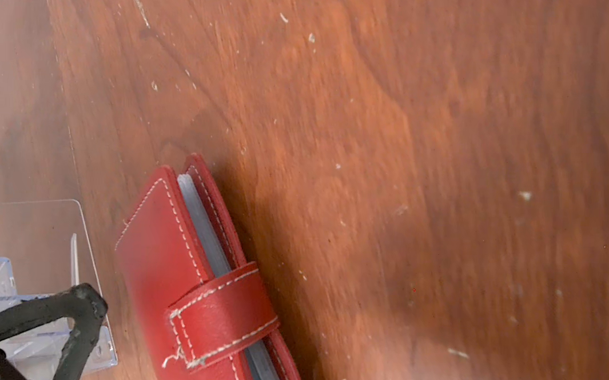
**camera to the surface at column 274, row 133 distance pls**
Around 13.7 centimetres

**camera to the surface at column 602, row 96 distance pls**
Around 8.5 centimetres

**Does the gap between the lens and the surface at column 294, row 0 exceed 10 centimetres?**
Yes

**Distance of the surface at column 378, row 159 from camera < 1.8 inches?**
No

